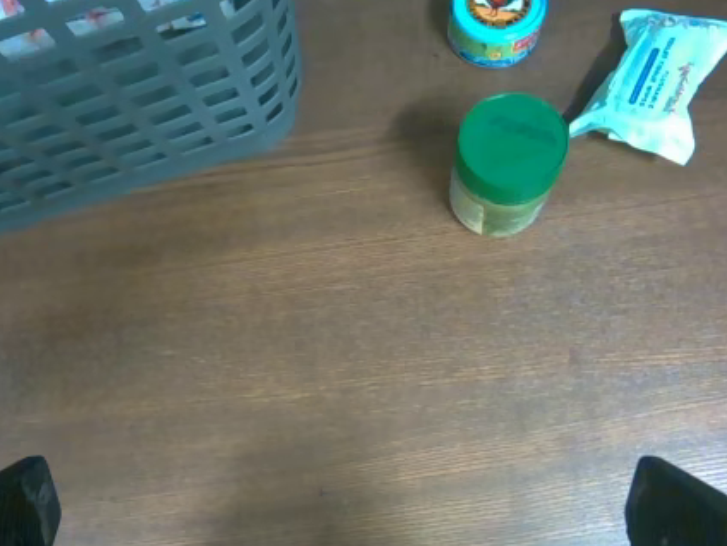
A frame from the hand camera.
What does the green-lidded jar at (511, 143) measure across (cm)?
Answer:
6.0
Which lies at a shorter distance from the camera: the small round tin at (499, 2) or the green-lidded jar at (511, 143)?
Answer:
green-lidded jar
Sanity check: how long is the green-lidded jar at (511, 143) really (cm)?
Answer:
9.8
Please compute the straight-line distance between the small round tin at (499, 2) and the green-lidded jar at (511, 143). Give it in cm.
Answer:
16.1
